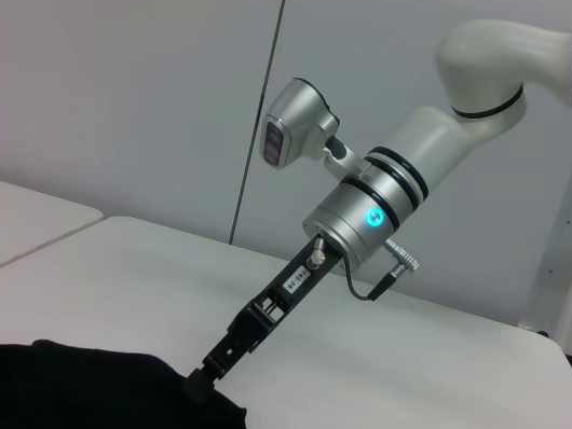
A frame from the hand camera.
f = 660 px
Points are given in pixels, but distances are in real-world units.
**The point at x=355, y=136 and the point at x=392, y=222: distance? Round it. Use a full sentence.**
The distance separating the point at x=355, y=136 and the point at x=392, y=222 is roughly 39 cm.

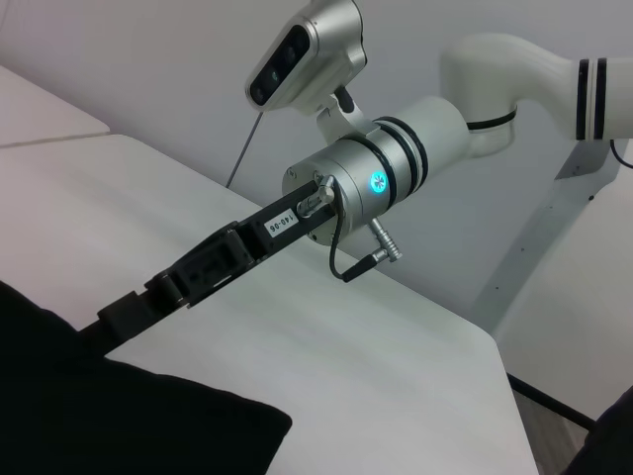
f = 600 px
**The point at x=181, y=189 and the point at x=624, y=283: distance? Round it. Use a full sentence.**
The distance separating the point at x=181, y=189 and the point at x=624, y=283 is roughly 219 cm.

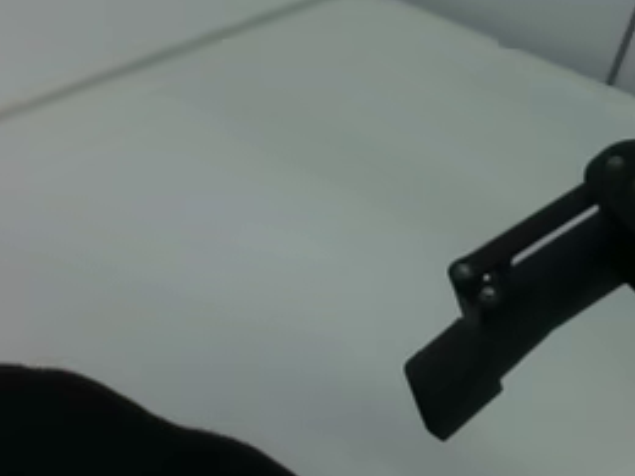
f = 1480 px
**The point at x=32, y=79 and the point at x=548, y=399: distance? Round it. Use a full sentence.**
The distance separating the point at x=32, y=79 and the point at x=548, y=399 is roughly 26 cm.

